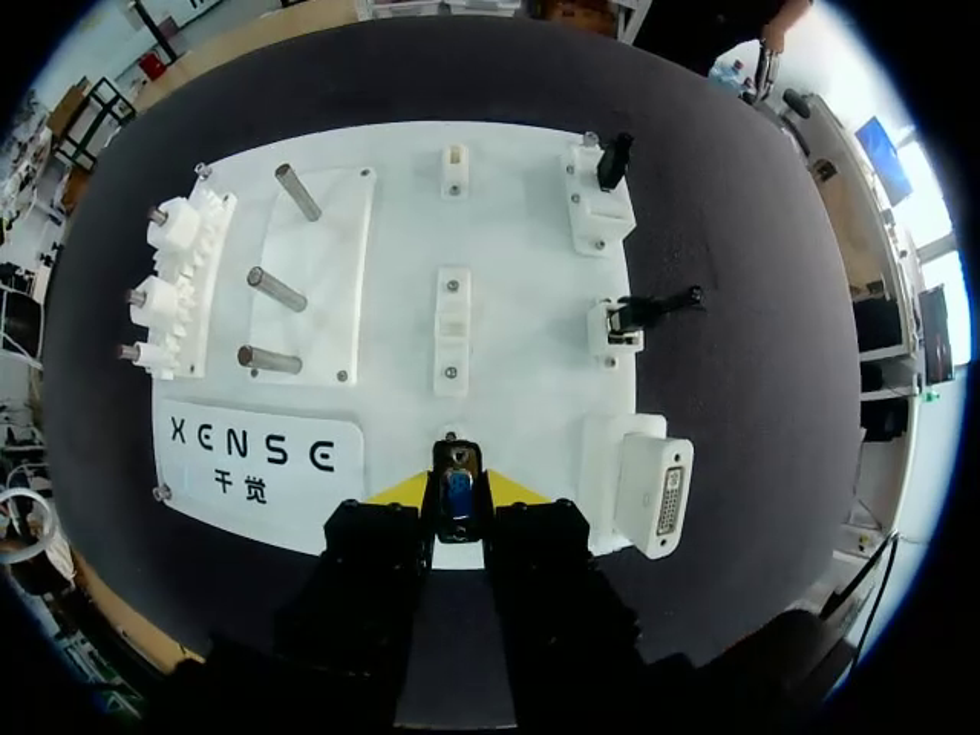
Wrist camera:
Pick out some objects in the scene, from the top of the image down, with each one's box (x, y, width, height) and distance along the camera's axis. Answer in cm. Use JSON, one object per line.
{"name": "white task board", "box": [153, 122, 482, 432], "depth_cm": 15.9}
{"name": "white plastic block", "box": [560, 142, 75, 115], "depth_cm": 14.1}
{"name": "white plastic block", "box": [441, 144, 29, 57], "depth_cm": 15.4}
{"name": "metal peg", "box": [276, 164, 46, 58], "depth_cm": 10.6}
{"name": "metal peg", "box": [247, 266, 61, 46], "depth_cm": 9.9}
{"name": "white plastic block", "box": [433, 268, 39, 130], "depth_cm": 15.0}
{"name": "white plastic block", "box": [586, 300, 59, 68], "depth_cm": 14.2}
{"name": "metal peg", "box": [237, 345, 66, 29], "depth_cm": 9.6}
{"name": "white plastic block", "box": [616, 433, 78, 126], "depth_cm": 9.5}

